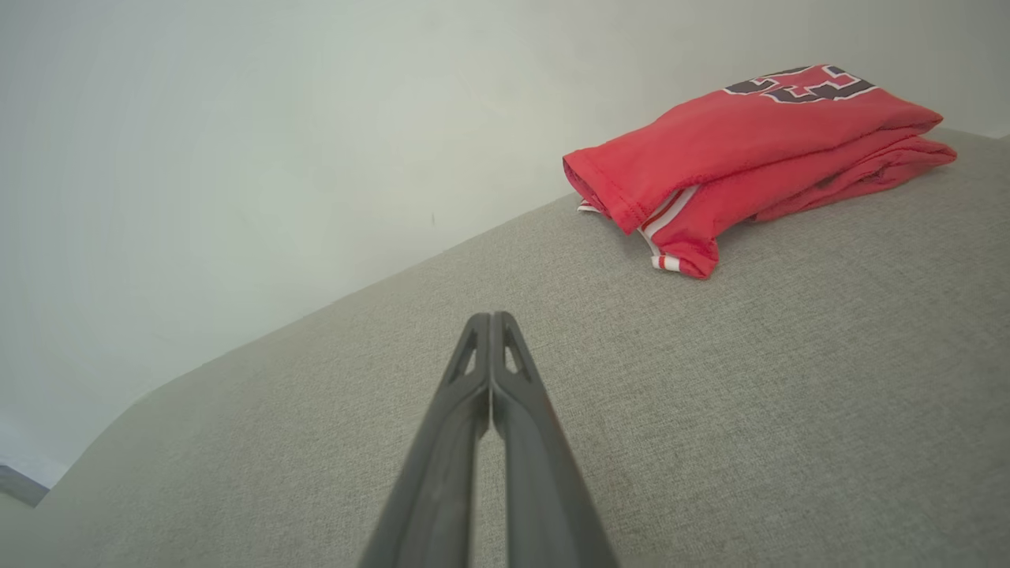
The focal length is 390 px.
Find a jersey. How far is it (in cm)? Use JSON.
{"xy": [741, 158], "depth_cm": 23.7}
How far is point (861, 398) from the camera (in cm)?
15.6
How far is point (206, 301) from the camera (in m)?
0.668
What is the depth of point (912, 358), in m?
0.158
